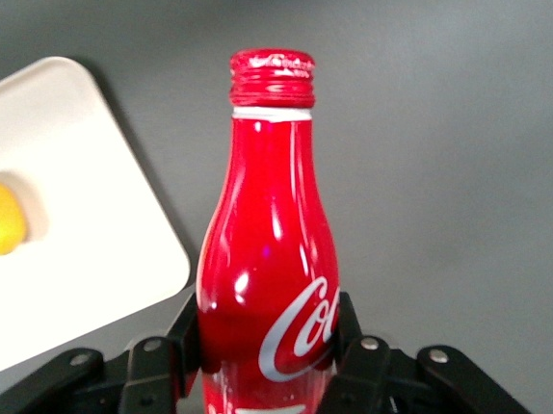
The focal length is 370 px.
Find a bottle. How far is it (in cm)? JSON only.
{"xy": [268, 283], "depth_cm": 10.6}
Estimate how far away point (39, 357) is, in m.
0.423
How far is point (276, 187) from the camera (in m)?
0.108
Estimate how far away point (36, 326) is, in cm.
41.4
